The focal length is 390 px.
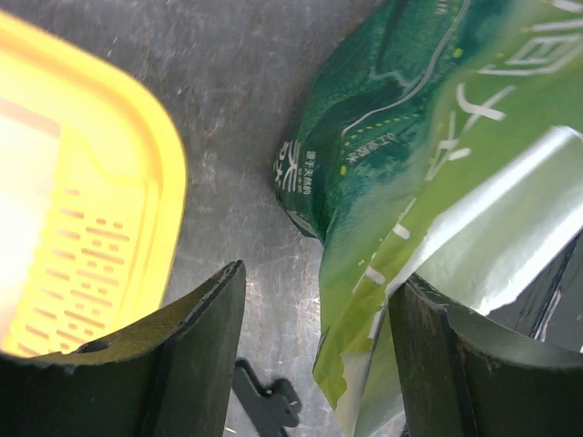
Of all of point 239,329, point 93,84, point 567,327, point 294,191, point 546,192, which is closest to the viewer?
point 546,192

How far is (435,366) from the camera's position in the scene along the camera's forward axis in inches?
3.33

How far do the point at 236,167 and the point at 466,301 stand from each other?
0.228 metres

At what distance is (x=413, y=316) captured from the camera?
105 mm

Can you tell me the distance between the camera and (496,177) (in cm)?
11.1

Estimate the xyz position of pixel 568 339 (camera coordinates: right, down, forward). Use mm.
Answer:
(265, 116, 354)

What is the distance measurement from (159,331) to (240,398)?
28.4 centimetres

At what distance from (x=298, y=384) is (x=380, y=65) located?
26.8cm

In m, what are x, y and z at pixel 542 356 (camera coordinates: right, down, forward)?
(0.041, 0.023, 0.061)

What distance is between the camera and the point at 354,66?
0.237 metres

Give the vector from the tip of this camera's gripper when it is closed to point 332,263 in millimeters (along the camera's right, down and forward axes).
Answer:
(7, -1, 8)

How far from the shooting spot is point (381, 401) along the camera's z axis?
0.454 ft

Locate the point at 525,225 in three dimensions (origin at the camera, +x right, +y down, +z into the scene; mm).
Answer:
(73, 2, 118)

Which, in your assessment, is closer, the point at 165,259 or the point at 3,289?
the point at 165,259

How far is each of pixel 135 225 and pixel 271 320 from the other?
154 mm

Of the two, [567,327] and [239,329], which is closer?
[239,329]

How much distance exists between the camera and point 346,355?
13.9cm

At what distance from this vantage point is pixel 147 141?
0.731 ft

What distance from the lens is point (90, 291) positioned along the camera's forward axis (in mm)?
231

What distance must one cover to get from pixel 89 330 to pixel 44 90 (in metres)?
0.132

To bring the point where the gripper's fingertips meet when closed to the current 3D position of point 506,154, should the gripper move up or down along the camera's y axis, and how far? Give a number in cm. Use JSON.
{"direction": "up", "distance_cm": 3.8}

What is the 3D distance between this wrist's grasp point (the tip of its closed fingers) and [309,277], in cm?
18.7

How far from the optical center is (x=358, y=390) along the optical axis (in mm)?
138

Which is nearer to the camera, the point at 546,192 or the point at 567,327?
the point at 546,192

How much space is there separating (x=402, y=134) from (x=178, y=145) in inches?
5.11

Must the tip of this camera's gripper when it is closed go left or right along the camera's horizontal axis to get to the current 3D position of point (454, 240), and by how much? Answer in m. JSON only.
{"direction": "right", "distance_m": 0.044}

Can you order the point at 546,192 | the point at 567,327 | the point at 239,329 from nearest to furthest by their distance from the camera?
the point at 546,192
the point at 239,329
the point at 567,327
